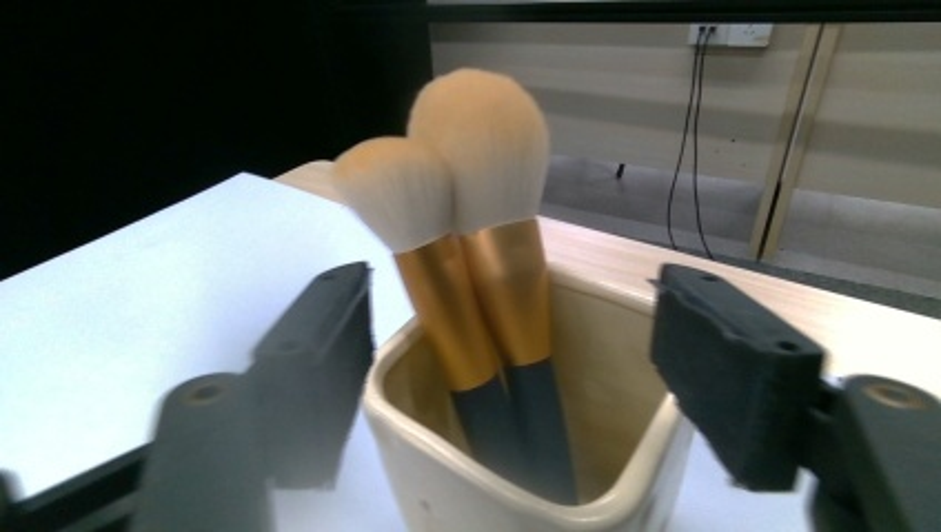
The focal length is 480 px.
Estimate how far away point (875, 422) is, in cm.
5.7
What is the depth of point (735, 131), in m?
1.221
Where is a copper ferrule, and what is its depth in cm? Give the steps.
Location: (504, 258)
Edge pixels: (498, 226), (528, 362)
Apparent size = √((528 − 498)² + (362 − 226)²) = 139 px
True size ≈ 4.5 cm
Distance from the camera = focal length × true size ÷ apparent size = 480 × 4.5 ÷ 139 = 15.5 cm
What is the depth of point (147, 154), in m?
1.054
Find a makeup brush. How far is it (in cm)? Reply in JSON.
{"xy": [393, 180], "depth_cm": 13.2}
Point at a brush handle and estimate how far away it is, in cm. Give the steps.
Location: (531, 380)
Edge pixels: (523, 439), (564, 431)
Apparent size = √((564 − 523)² + (439 − 431)²) = 42 px
True size ≈ 1.4 cm
Distance from the camera = focal length × true size ÷ apparent size = 480 × 1.4 ÷ 42 = 16.0 cm
